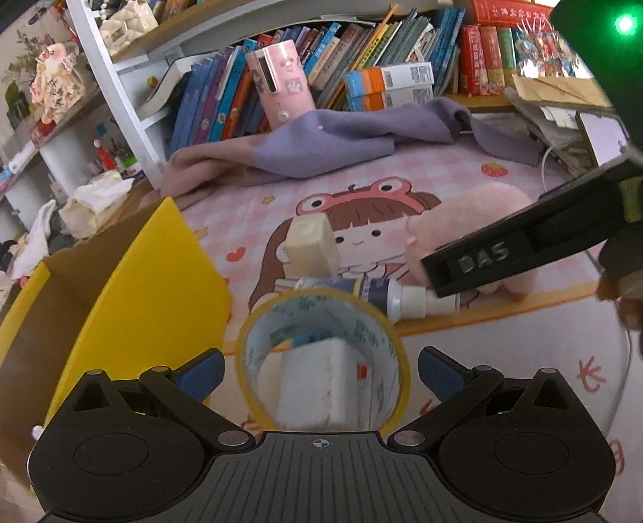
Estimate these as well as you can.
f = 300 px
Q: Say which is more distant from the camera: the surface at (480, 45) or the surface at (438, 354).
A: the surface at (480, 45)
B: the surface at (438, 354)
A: A
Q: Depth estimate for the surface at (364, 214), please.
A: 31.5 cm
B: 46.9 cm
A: A
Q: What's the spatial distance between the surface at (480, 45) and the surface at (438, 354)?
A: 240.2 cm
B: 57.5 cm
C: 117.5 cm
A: B
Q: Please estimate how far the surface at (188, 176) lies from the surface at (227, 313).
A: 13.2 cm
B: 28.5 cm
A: B
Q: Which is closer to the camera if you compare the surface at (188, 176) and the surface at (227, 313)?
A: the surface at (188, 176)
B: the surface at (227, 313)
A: B
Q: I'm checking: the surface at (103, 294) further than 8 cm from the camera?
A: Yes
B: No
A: A
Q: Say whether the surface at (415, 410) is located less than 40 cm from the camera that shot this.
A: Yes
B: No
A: A
